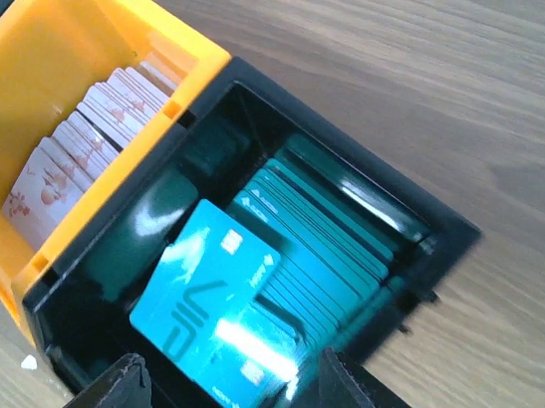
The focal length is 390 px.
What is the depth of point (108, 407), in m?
0.069
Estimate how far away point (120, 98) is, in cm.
24.9
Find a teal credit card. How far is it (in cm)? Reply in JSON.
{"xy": [209, 274], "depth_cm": 20.8}
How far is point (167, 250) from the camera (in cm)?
21.8
